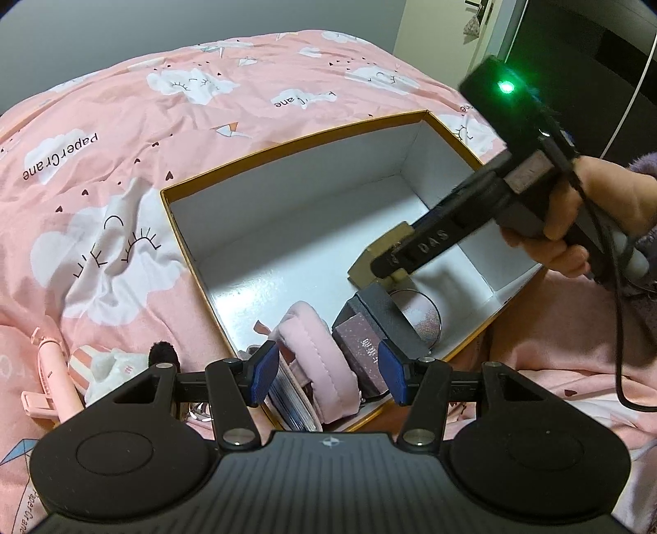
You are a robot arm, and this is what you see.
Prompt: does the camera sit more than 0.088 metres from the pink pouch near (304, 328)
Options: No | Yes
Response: Yes

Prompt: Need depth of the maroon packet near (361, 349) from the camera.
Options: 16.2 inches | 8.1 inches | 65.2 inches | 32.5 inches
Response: 8.1 inches

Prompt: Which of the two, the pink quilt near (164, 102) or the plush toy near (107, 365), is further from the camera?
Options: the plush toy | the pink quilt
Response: the pink quilt

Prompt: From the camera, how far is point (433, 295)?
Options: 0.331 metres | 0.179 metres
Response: 0.331 metres

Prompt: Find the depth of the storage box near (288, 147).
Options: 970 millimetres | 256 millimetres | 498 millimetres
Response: 256 millimetres

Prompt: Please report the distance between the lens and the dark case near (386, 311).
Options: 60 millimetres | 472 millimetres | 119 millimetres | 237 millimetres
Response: 237 millimetres

